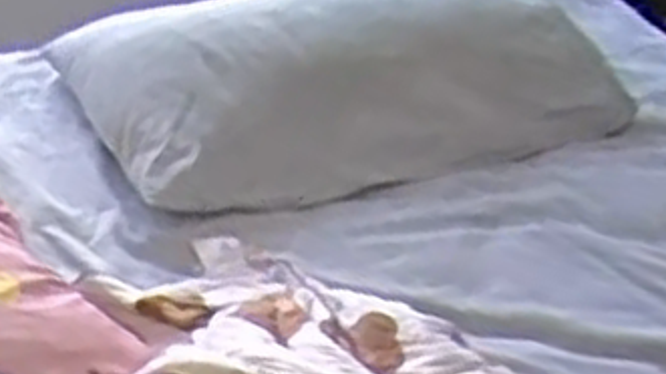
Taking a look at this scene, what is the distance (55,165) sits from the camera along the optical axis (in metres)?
1.81

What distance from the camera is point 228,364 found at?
4.239ft

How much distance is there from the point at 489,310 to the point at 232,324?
0.30 m

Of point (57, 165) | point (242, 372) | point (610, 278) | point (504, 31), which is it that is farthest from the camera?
point (504, 31)

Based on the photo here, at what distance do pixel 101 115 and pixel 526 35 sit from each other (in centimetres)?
61.0

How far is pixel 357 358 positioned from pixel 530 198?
22.37 inches

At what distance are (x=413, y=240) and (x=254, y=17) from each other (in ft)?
1.37

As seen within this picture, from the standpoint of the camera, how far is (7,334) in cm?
133.4

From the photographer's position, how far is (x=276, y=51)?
1922 millimetres

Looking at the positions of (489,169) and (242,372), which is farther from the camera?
(489,169)

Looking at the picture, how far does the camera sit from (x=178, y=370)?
1.31 metres

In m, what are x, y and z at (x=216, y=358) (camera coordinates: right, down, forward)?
(-0.108, 0.159, 1.324)

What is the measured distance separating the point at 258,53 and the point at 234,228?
28.1cm

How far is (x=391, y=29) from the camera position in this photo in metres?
1.96

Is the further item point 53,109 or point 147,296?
point 53,109

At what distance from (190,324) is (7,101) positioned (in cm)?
61.5

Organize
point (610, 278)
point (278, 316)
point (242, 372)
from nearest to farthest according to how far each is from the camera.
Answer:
1. point (242, 372)
2. point (278, 316)
3. point (610, 278)

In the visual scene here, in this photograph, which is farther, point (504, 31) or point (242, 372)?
point (504, 31)

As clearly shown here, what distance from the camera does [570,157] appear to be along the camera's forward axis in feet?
6.33

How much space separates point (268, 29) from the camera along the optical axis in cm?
194.8

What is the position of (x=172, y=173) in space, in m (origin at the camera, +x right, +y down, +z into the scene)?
(-0.194, -0.016, 1.728)

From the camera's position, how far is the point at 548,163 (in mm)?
1904

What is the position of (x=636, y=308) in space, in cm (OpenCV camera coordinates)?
(33.4, 13.5, 160.4)
